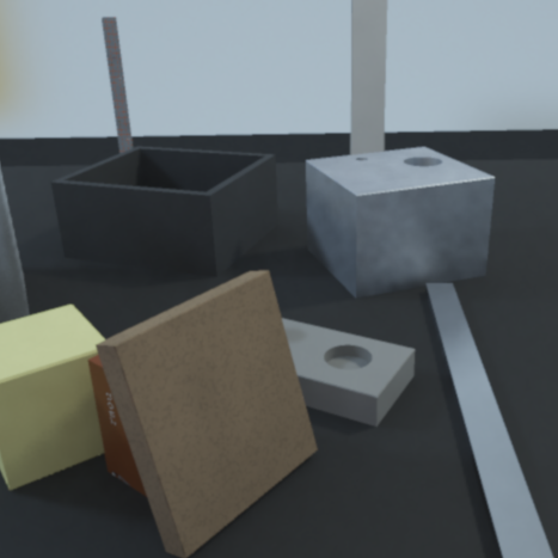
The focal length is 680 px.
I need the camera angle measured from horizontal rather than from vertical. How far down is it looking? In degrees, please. 24
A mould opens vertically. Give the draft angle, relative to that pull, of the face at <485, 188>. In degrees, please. 0
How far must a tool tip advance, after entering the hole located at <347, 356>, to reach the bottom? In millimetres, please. 7
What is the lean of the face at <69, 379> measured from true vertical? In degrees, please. 0
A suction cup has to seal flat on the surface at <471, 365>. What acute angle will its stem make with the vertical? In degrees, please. 0
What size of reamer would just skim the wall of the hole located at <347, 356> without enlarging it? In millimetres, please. 25
